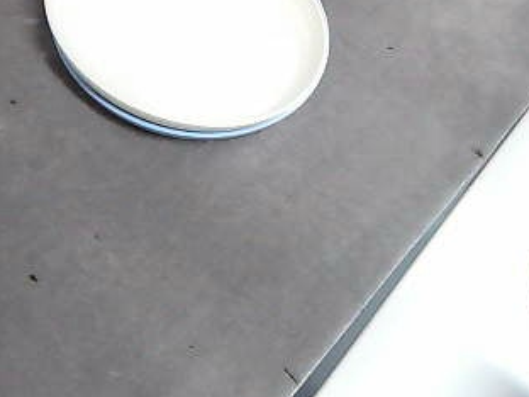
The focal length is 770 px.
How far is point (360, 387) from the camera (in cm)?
45.5
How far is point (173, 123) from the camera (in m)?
0.508
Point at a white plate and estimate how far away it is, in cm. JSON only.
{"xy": [187, 19], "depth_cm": 56.6}
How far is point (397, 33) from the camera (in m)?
0.619
